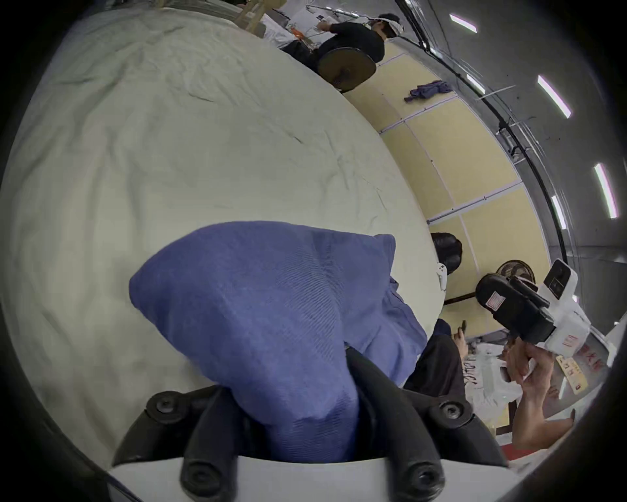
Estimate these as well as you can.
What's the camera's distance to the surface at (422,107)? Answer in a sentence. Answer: The scene depth at the surface at (422,107) is 47.5 inches.
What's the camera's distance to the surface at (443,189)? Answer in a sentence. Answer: The scene depth at the surface at (443,189) is 47.0 inches.
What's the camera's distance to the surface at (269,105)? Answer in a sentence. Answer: The scene depth at the surface at (269,105) is 8.7 inches.
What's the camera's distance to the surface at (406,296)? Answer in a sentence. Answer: The scene depth at the surface at (406,296) is 13.4 inches.
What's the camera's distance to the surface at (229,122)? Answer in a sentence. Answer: The scene depth at the surface at (229,122) is 6.1 inches.
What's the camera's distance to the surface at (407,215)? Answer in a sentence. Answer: The scene depth at the surface at (407,215) is 23.7 inches.
